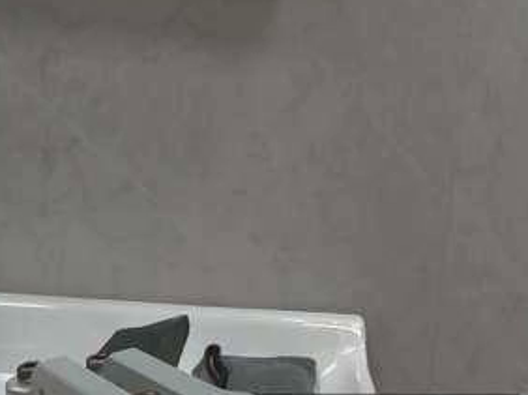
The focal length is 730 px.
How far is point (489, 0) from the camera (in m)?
0.677
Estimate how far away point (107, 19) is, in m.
0.641
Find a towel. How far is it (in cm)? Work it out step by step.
Location: (264, 373)
Endpoints: (198, 365), (316, 380)
Apparent span = √((316 − 198)² + (380 − 365)²) = 119 px
Physical span ≈ 10.2 cm
Distance from the camera = focal length × physical span / apparent span = 730 × 10.2 / 119 = 62.6 cm
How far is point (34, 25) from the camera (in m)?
0.634
